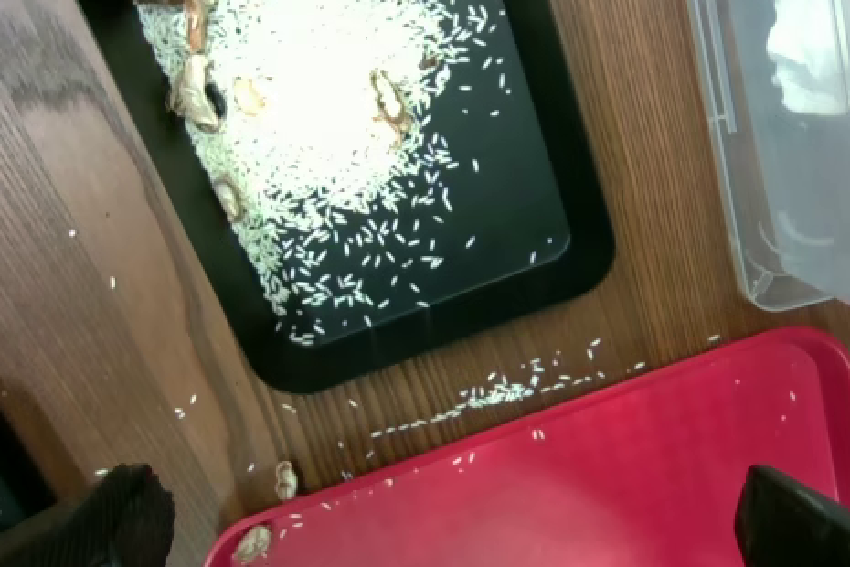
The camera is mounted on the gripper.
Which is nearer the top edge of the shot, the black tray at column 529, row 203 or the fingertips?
the black tray at column 529, row 203
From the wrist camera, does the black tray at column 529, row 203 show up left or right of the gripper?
right
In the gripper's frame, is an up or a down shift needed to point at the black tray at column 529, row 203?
down
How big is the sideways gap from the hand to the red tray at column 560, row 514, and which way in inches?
2.6 right
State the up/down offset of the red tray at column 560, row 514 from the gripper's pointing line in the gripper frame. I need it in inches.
8.7 down
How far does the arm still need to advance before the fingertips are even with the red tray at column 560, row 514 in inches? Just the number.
7.9
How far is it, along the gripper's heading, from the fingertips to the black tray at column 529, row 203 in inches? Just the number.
9.3
